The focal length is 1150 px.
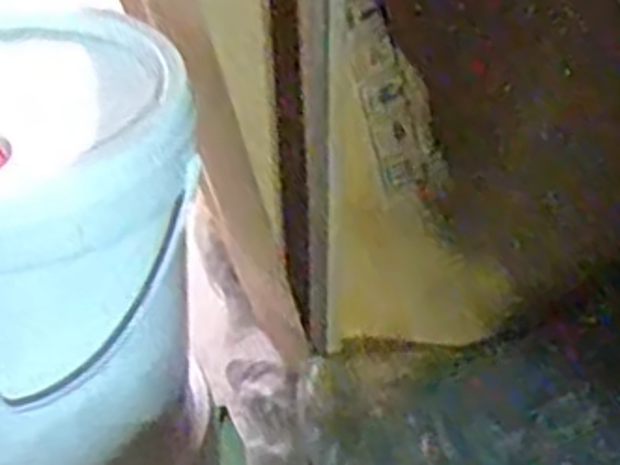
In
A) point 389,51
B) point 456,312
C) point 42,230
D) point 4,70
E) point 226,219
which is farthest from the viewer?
point 226,219

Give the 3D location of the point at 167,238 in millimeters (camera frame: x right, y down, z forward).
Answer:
(-106, 4, 845)

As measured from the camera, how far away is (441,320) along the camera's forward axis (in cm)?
109.2

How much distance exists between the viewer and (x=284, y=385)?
109.0 cm

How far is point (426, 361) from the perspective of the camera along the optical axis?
0.961m

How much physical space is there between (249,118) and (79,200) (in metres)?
0.562

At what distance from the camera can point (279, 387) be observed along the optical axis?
1.096 metres

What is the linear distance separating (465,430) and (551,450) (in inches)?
2.71

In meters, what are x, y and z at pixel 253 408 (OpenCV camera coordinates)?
(-0.057, 0.175, 1.138)

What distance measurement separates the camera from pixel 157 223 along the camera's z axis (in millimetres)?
826

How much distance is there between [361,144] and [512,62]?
13.6 centimetres

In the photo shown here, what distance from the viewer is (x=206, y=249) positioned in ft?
4.105

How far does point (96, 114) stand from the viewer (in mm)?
1032

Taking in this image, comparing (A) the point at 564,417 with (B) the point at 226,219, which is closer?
(A) the point at 564,417

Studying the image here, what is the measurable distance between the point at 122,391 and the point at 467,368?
284 millimetres

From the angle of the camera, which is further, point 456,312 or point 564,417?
point 456,312

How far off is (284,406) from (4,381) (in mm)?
330

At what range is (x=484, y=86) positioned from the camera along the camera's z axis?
93.7 cm

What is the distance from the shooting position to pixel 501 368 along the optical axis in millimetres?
954

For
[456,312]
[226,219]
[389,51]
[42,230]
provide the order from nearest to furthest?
[42,230]
[389,51]
[456,312]
[226,219]

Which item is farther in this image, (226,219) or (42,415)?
(226,219)

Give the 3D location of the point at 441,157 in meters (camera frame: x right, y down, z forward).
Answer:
(0.111, -0.063, 0.984)

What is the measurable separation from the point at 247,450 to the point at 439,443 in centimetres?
30.9
